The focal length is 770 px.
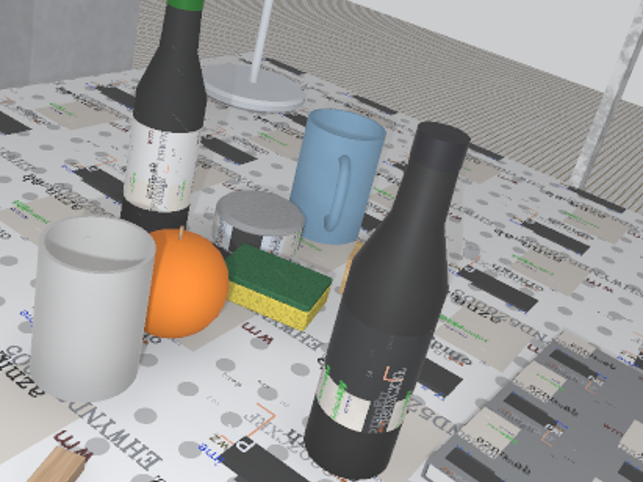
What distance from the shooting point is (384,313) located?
44.6 cm

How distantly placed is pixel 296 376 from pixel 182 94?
0.243 m

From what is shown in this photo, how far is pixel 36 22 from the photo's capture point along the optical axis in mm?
1792

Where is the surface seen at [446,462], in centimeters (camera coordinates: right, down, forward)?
(8.2, 14.5, 51.7)

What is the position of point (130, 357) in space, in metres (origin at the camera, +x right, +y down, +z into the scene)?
(-0.126, 0.077, 0.517)

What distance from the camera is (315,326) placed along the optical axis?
2.112 ft

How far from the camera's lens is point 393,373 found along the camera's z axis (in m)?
0.465

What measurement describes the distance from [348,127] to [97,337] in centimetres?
38.8

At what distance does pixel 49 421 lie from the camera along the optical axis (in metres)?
0.490

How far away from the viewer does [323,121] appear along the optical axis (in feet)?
2.555

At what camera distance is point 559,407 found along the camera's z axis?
59.7 centimetres

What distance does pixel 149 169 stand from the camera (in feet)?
2.132
